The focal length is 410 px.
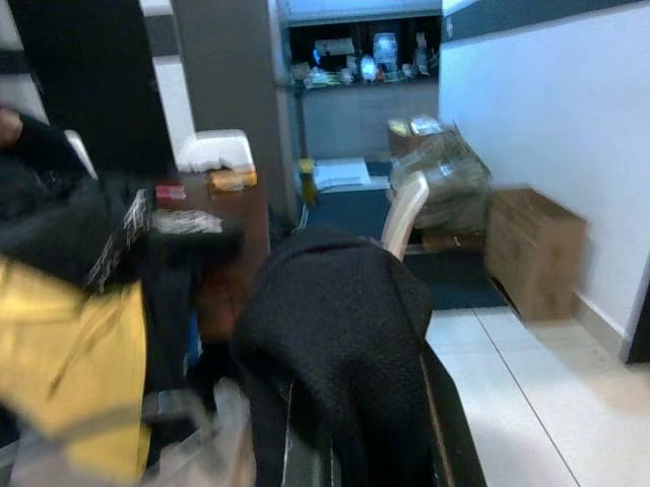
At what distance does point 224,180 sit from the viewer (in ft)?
3.249

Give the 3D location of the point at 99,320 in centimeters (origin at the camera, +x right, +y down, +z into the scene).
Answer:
(-23.2, 8.3, 41.6)

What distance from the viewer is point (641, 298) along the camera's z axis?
1107 mm

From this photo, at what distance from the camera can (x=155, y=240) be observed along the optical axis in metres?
0.437

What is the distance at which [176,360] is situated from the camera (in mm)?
442

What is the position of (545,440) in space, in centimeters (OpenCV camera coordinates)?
(54.7, 50.1, 100.8)

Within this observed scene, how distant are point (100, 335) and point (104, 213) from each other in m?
0.124

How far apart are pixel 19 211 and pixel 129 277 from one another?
152 mm

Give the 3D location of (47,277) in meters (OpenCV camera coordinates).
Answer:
(-0.279, 0.038, 0.407)

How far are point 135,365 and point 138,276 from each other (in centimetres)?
9.2

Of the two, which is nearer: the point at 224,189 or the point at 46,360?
the point at 46,360

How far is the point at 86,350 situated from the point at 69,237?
4.56 inches

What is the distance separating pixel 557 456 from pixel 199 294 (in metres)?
0.970

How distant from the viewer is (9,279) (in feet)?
1.321

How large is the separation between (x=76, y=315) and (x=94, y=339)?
31mm

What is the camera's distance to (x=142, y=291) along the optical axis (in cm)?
42.9

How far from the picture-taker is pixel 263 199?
0.869 metres

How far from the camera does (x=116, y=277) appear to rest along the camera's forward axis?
0.424 meters

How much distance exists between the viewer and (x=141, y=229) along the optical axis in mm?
433

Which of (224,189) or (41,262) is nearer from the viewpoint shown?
(41,262)
